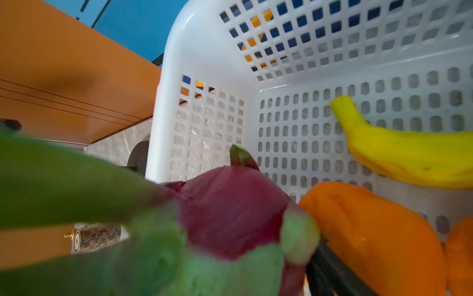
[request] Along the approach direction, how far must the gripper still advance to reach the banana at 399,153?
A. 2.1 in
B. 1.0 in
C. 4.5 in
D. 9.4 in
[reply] B.
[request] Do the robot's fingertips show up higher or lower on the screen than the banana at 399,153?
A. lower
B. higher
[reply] A.
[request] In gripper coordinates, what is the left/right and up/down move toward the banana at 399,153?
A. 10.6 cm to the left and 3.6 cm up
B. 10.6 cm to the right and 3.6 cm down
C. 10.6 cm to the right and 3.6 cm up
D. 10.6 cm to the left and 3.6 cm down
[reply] C.
